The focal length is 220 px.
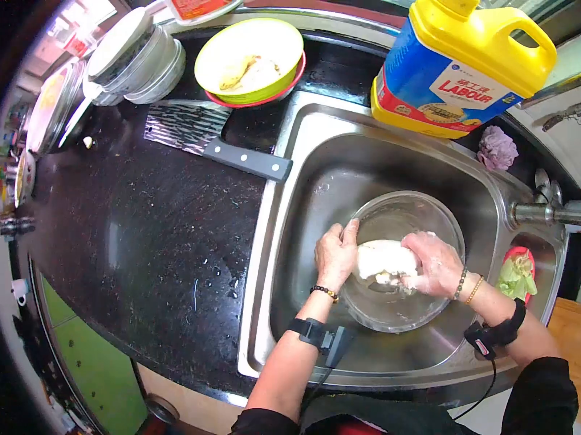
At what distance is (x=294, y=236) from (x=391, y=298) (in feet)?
0.88

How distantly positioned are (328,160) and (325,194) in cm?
7.3

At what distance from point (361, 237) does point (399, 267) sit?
0.692ft

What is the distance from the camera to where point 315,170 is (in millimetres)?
456

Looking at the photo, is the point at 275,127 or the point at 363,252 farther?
the point at 363,252

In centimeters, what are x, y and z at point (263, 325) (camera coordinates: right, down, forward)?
(-4.4, 15.6, 29.6)

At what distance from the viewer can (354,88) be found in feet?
0.87

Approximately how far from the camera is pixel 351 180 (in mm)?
465

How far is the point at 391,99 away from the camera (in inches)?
8.04

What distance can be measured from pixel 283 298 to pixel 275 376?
0.23m

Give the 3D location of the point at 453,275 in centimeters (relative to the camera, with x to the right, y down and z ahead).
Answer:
(21.4, 7.7, 23.1)

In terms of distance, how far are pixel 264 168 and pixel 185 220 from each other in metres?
0.14

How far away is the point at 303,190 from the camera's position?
0.46 m

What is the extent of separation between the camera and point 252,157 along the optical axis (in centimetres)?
25.8

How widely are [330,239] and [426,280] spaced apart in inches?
6.45

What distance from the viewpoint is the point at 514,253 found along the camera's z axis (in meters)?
0.34

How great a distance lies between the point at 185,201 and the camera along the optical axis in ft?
0.94

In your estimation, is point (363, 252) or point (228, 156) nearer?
point (228, 156)

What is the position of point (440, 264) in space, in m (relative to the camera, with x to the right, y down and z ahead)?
(0.201, 0.063, 0.246)

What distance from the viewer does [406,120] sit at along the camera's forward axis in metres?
0.24
